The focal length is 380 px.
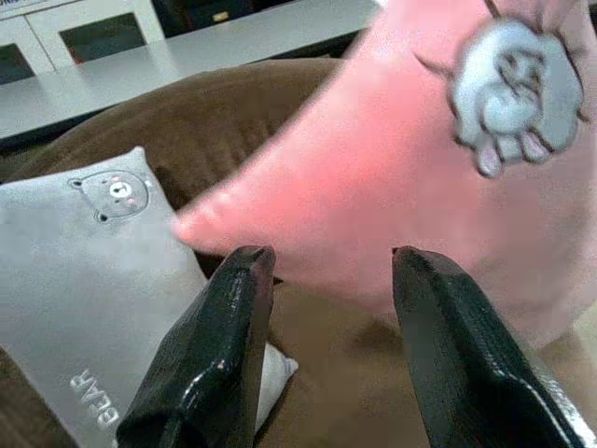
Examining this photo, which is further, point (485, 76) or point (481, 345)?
point (485, 76)

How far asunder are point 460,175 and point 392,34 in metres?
0.09

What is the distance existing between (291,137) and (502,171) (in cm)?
12.9

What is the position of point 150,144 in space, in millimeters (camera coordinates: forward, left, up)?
(593, 241, 127)

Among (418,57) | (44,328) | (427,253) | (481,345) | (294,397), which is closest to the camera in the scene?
(481,345)

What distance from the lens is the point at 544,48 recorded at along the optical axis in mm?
200

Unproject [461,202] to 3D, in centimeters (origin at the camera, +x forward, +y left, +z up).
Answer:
(23.6, -9.8, 1.4)

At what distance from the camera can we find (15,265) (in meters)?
0.39

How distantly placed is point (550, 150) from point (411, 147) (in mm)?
88

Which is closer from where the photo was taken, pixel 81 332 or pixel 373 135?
pixel 373 135

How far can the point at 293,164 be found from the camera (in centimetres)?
21.2

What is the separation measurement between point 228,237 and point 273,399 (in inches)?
13.36

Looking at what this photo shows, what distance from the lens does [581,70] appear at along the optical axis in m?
0.21

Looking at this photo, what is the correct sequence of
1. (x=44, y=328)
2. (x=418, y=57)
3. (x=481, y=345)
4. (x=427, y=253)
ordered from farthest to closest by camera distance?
(x=44, y=328) > (x=418, y=57) > (x=427, y=253) > (x=481, y=345)

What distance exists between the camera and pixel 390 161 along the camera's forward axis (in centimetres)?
21.8

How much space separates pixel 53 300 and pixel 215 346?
41.2cm

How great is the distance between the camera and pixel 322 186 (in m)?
0.22

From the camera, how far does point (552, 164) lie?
0.23 metres

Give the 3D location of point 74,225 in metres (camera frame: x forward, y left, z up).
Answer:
(0.418, 0.255, -0.001)

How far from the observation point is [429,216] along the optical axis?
9.34 inches

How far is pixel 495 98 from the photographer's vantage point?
209mm

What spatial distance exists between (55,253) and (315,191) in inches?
13.04

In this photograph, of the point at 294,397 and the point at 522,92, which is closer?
the point at 522,92
